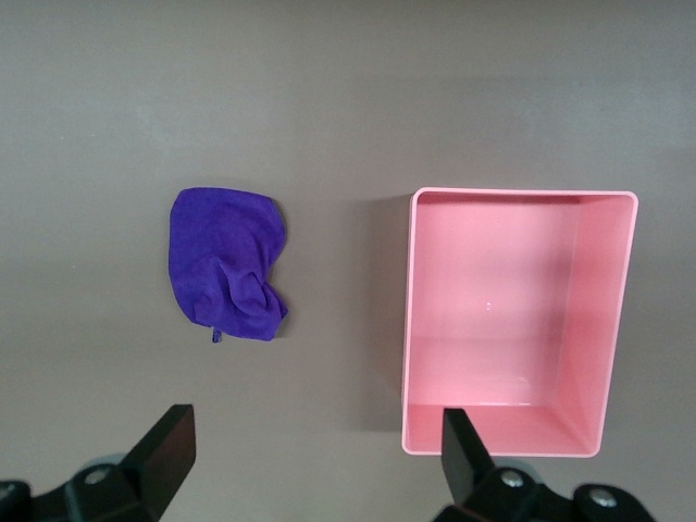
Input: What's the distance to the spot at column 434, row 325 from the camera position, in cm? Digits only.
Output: 58.1
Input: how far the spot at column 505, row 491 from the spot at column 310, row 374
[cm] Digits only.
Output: 52.3
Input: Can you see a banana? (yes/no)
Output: No
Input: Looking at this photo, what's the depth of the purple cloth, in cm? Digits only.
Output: 53.7
